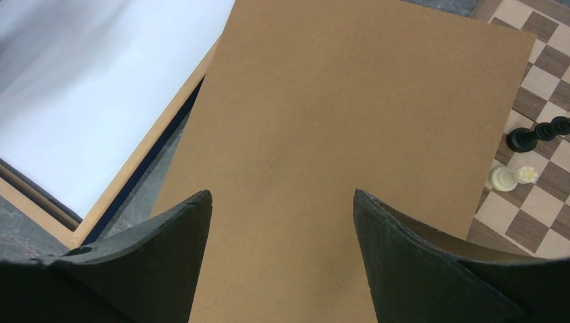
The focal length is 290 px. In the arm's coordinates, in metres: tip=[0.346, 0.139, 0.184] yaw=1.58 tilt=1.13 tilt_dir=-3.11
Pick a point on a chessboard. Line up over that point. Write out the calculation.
Chessboard: at (521, 221)
Where the gripper would land: (289, 215)
Gap right in the picture ≈ 0.226 m
Gap up in the picture ≈ -0.008 m
Picture right, in the arm's axes = (cos(yaw), sin(yaw)) = (cos(1.58), sin(1.58)) = (-0.009, 1.000)
Picture up, in the arm's axes = (-sin(yaw), cos(yaw)) = (-1.000, -0.009)
Move = gap right × picture right + gap up × picture up = 0.226 × (-0.009, 1.000) + (-0.008) × (-1.000, -0.009) = (0.006, 0.226) m
New position = tip + move = (0.346, 0.139) + (0.006, 0.226) = (0.352, 0.365) m
Length of the move = √(0.006² + 0.226²) = 0.226 m
Lined up already (within 0.02 m)? 0.226 ≥ 0.02, so no
